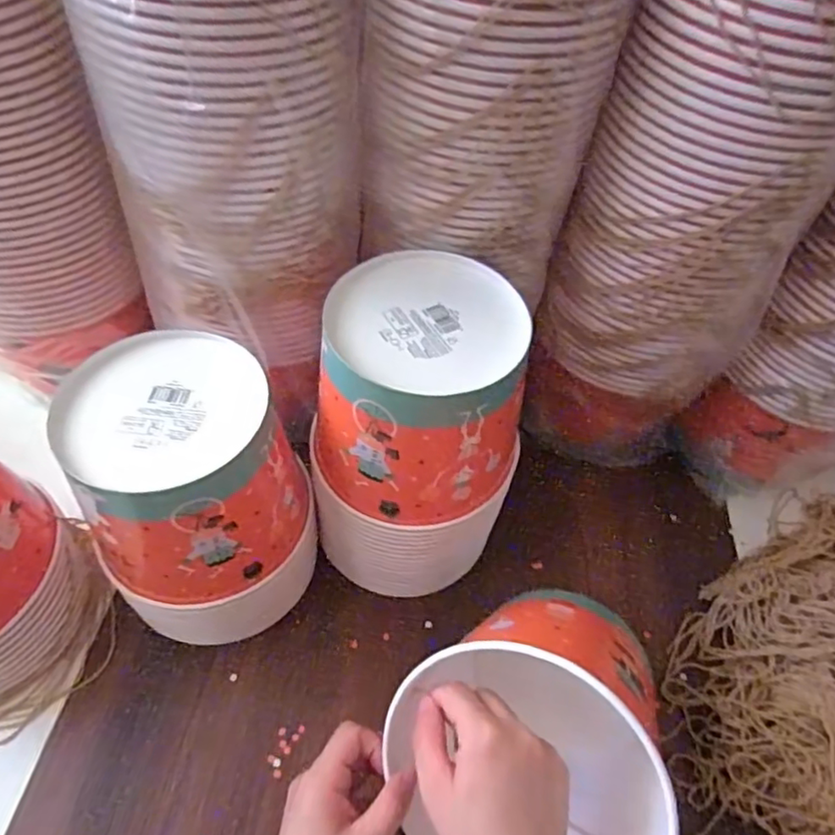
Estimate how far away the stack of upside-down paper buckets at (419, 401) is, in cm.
47.1
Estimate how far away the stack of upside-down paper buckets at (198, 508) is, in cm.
45.0
